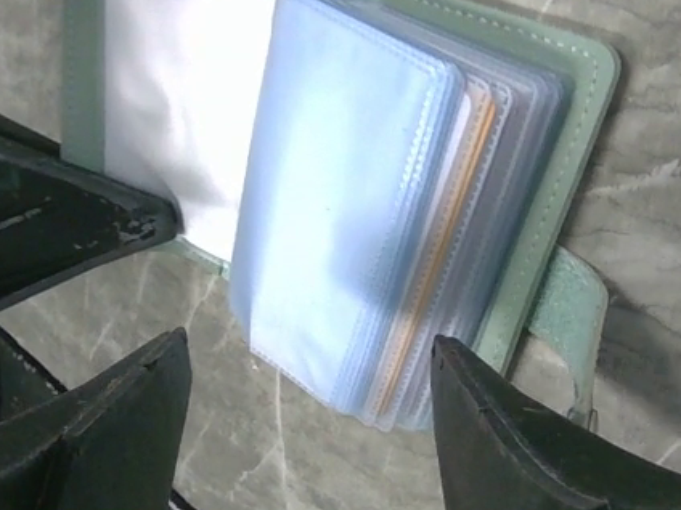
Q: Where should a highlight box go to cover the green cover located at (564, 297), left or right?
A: right
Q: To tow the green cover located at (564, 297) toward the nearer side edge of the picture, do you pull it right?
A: yes
